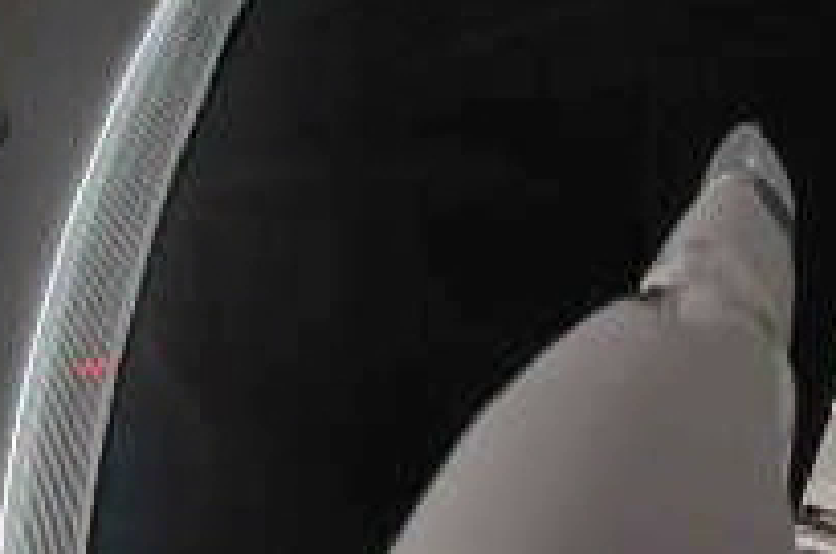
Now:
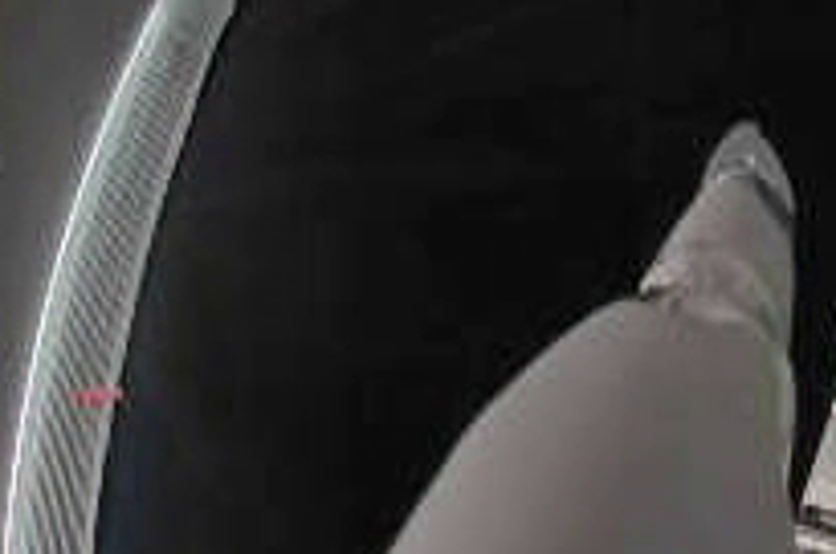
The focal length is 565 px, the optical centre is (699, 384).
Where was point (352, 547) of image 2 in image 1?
[350, 541]
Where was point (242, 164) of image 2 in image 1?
[254, 147]
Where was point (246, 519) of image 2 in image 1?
[245, 504]
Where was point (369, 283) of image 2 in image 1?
[376, 277]
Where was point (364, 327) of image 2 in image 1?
[370, 322]
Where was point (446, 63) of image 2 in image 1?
[461, 60]
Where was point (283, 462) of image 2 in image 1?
[284, 450]
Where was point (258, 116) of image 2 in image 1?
[272, 99]
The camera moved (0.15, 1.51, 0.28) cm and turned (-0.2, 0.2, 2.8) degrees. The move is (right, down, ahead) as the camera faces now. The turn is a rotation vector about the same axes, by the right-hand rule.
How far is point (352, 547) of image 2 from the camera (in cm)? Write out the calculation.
Match in image 1: (350, 541)
Lens distortion: too large to triangulate
Depth ≈ 70.5 cm
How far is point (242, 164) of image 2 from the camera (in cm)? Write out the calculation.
Match in image 1: (254, 147)
Lens distortion: too large to triangulate
Depth ≈ 102.0 cm
